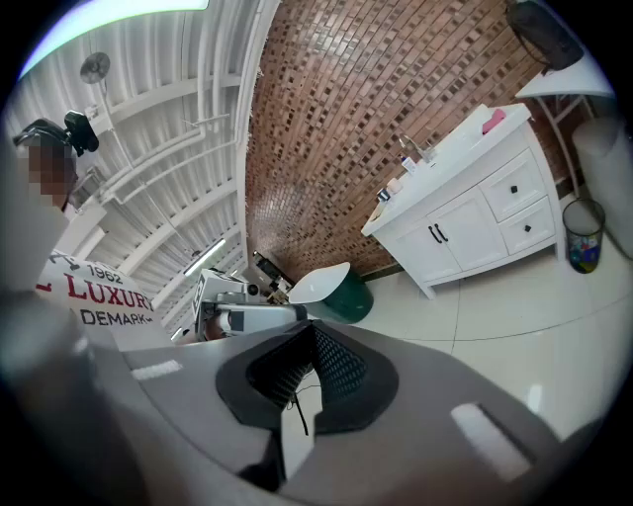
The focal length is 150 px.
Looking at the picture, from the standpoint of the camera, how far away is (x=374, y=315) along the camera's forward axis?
5.017ft

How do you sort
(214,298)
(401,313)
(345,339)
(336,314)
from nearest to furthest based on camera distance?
(345,339) < (214,298) < (401,313) < (336,314)

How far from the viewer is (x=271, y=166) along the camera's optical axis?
203.1cm

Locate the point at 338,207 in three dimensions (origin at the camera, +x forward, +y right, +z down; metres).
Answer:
(1.776, 0.287, -0.481)

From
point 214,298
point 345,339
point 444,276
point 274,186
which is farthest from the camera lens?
point 274,186

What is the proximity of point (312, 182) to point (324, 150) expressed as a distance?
0.449m

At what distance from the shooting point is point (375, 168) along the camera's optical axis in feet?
4.012

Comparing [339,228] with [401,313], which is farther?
[339,228]

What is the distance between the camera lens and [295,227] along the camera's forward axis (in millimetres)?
2631

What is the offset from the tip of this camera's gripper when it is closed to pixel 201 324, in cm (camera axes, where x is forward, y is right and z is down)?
(4.5, -13.9, 4.7)

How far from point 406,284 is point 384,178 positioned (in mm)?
1127

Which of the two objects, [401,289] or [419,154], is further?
[401,289]

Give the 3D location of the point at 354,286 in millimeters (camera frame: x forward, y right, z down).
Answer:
(1661, 453, 457)

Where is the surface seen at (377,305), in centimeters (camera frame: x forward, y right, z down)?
(162.3, 73.3, 70.2)

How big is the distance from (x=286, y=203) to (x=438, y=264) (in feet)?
7.087

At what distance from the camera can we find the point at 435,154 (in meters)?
0.778

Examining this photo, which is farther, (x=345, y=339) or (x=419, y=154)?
(x=419, y=154)

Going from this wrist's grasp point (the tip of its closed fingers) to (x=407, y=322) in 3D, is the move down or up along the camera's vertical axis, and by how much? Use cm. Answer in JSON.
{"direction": "down", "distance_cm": 60.8}

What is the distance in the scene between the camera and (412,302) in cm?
120.7

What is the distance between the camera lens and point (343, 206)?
5.627 feet

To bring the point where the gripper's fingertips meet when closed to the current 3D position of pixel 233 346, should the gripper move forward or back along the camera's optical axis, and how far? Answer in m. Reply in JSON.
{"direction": "back", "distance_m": 0.043}

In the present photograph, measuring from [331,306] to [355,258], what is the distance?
82.9 centimetres

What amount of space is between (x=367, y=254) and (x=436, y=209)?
1.337 meters

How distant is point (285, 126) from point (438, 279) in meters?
2.129

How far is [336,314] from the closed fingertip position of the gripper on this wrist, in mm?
1789

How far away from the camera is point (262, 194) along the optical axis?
2.606 metres

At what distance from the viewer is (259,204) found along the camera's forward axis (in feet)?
9.473
